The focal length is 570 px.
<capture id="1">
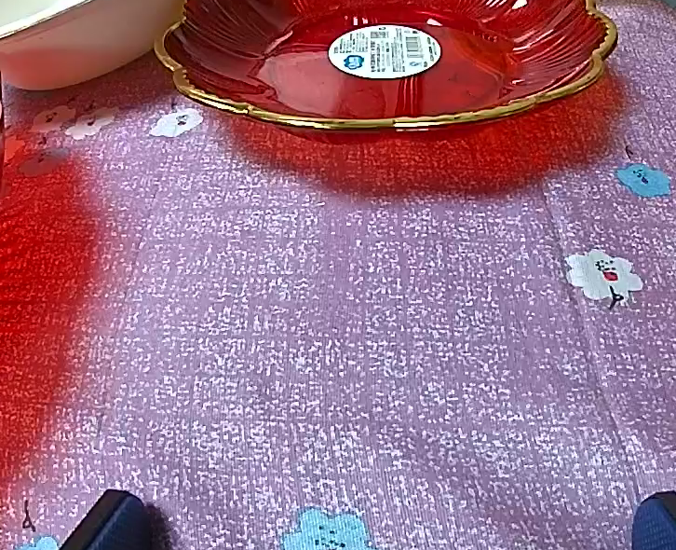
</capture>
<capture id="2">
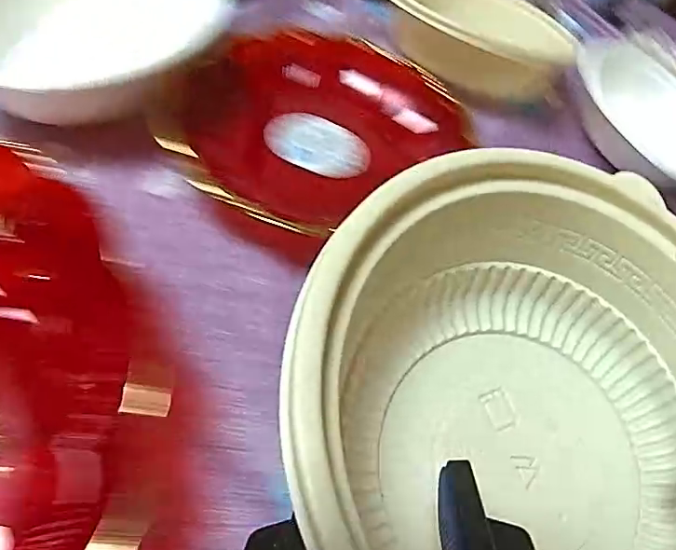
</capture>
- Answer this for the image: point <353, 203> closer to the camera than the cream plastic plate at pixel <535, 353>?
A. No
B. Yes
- A
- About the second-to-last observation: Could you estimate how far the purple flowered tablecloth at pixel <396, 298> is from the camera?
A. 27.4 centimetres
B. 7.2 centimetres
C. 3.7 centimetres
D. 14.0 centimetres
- D
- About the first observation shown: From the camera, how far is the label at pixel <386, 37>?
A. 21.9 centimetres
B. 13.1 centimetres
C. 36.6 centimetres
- A
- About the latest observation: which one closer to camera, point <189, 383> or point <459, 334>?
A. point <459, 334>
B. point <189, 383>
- A
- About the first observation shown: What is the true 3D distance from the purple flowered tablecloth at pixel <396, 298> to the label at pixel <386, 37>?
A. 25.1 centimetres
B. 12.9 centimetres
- B
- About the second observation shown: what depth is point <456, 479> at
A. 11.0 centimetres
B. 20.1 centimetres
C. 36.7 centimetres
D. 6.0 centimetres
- A
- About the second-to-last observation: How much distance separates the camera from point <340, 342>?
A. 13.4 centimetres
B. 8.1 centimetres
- A
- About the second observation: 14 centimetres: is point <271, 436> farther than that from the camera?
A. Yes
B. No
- A
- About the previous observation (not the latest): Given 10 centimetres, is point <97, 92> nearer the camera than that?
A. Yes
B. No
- B
